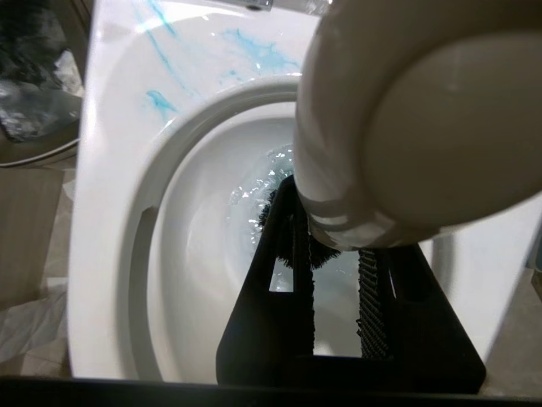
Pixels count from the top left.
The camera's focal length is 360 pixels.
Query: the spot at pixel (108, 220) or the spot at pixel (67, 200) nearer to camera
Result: The spot at pixel (108, 220)
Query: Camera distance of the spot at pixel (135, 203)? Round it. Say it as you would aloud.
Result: Thirty-one centimetres
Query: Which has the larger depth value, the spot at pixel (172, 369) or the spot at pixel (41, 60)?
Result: The spot at pixel (41, 60)
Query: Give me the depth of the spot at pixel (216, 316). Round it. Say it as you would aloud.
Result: Forty-three centimetres
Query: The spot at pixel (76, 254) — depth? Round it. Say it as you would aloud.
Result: Thirty-one centimetres
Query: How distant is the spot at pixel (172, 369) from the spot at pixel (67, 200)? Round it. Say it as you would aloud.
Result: Fifty-three centimetres
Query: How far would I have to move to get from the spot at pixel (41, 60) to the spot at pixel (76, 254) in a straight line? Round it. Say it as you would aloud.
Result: Thirty-six centimetres
